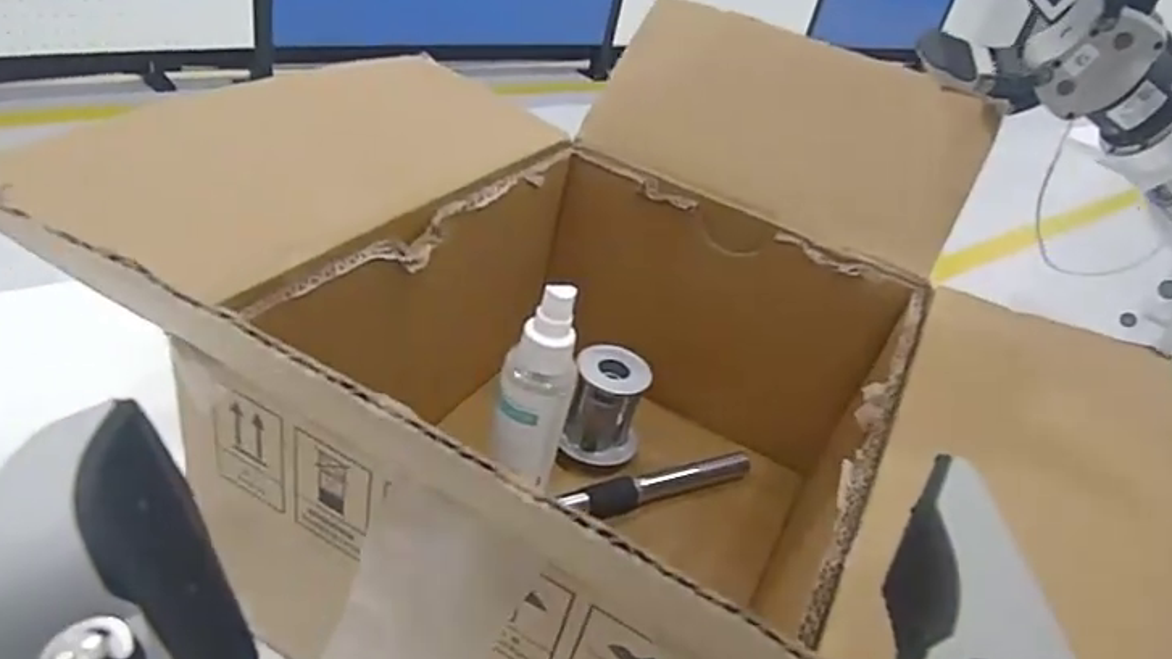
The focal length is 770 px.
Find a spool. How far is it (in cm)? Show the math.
Location: (610, 402)
Edge pixels: (593, 470), (620, 347)
Size in the image = √((620 − 593)² + (470 − 347)²) = 126 px
Actual size ≈ 7.8 cm
Depth = focal length × actual size / size in the image = 770 × 7.8 / 126 = 47.7 cm
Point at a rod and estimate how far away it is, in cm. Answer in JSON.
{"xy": [652, 487], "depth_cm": 47.4}
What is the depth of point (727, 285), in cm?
48.0
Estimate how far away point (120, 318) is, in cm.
51.5
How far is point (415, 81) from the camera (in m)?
0.47
